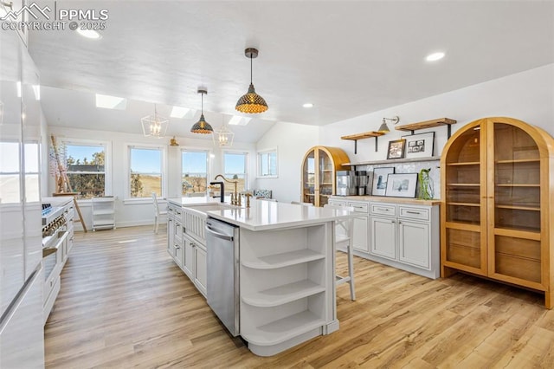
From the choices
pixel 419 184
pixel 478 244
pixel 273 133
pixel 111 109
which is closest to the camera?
pixel 478 244

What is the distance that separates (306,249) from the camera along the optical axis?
7.64 ft

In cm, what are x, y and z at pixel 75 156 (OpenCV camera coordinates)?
(-494, -69, 654)

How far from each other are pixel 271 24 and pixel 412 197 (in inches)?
123

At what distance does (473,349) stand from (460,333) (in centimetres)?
21

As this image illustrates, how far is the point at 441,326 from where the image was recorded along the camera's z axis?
2270mm

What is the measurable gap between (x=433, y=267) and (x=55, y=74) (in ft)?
16.4

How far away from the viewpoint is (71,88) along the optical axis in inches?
137

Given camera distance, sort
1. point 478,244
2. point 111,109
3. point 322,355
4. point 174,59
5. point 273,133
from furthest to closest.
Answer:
point 273,133 > point 111,109 > point 478,244 > point 174,59 > point 322,355

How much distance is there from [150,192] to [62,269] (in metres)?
3.93

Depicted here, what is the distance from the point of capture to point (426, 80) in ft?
10.6

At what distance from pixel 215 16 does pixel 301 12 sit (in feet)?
2.10

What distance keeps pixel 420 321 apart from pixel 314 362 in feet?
3.67

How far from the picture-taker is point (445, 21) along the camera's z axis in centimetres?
206

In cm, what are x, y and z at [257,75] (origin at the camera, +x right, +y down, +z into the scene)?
(-23, -127, 311)

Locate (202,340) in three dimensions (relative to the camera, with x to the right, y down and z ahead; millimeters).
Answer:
(-578, 1220, 2076)

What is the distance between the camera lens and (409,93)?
3691 millimetres

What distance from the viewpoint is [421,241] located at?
3.39 metres

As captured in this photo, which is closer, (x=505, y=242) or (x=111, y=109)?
(x=505, y=242)

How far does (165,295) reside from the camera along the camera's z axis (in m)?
2.87

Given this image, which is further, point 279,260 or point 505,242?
point 505,242

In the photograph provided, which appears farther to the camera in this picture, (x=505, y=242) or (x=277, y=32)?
(x=505, y=242)

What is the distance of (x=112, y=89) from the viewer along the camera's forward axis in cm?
347
